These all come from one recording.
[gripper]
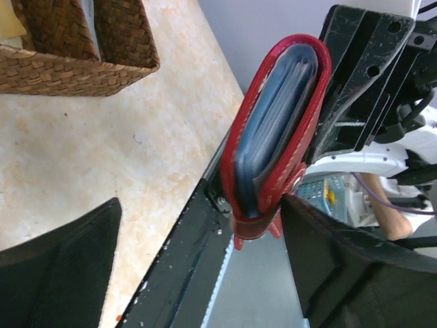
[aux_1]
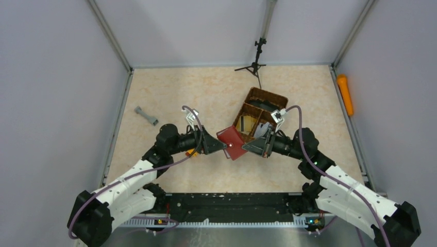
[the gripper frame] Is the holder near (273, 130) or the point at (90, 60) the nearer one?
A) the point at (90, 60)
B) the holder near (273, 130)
B) the holder near (273, 130)

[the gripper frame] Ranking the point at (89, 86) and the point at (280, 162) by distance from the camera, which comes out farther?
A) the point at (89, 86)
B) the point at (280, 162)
A) the point at (89, 86)

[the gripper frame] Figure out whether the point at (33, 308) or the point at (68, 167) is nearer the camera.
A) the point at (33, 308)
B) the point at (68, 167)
A) the point at (33, 308)

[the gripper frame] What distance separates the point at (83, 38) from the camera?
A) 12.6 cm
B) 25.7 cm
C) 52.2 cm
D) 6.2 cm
B) 25.7 cm

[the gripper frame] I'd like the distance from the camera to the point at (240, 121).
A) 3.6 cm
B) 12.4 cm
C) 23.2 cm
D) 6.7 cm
B) 12.4 cm

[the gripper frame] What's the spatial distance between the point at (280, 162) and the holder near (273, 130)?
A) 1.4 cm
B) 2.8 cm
A) 1.4 cm

